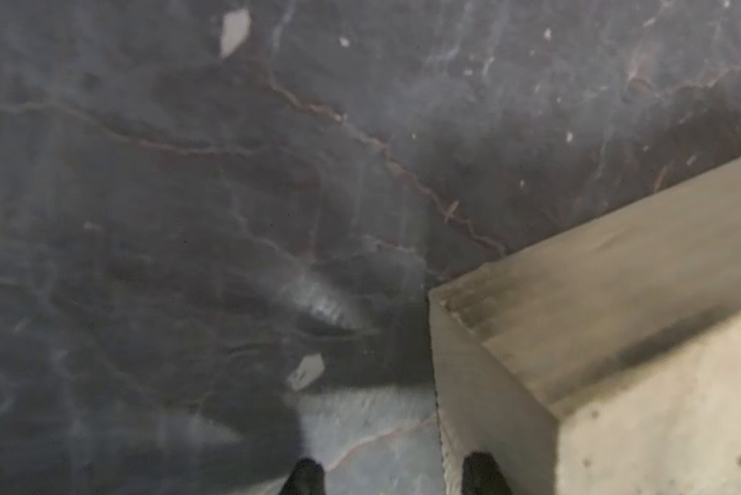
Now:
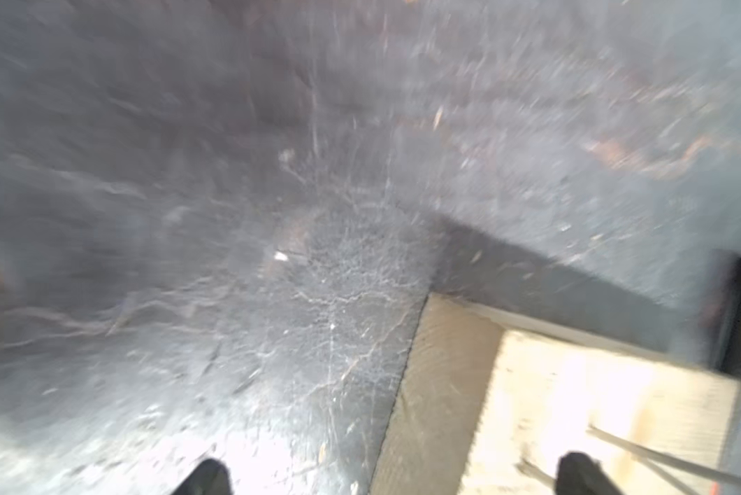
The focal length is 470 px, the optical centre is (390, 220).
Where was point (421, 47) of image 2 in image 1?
out of view
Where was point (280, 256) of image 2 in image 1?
out of view
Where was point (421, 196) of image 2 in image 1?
out of view
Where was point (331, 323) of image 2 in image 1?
out of view
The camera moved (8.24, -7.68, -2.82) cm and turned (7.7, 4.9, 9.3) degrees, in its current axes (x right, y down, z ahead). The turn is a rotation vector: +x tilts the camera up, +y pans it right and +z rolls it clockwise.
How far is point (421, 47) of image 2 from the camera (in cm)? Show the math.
Match in image 1: out of view, so can't triangulate
Depth: about 15.7 cm
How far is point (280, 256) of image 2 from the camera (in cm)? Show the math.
Match in image 1: out of view, so can't triangulate
Depth: about 14.0 cm
